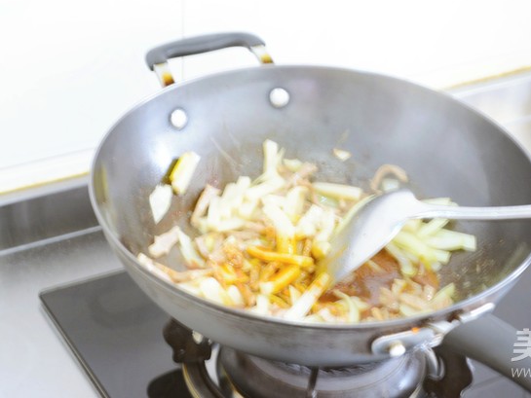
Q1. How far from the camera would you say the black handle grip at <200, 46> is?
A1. approx. 98.9 cm

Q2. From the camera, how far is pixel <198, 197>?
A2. approx. 103.3 cm

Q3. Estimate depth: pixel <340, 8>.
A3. approx. 112.6 cm

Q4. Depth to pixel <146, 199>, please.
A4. approx. 99.6 cm

